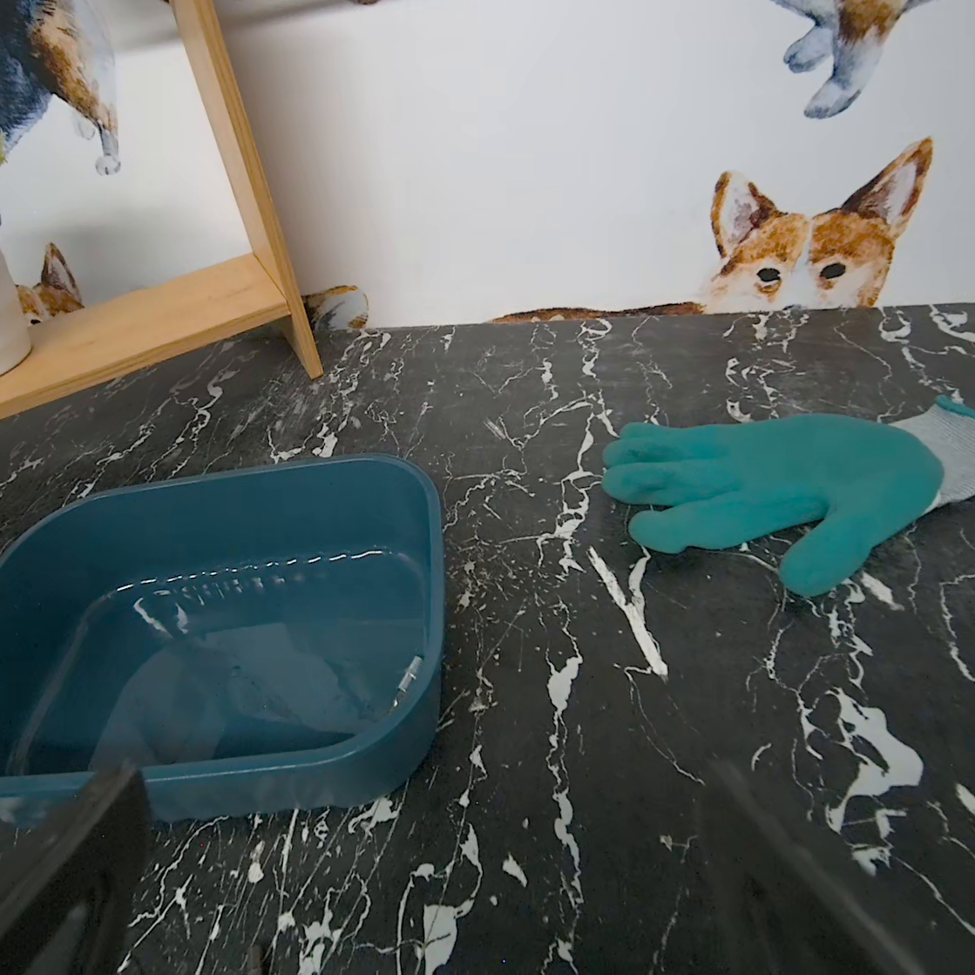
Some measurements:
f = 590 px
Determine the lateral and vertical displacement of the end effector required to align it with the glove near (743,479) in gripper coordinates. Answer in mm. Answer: Shift 180 mm right and 72 mm down.
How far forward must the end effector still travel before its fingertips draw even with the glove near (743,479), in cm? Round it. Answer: 23 cm ahead.
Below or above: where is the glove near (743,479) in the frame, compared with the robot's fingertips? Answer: The glove near (743,479) appears above the robot's fingertips in the frame.
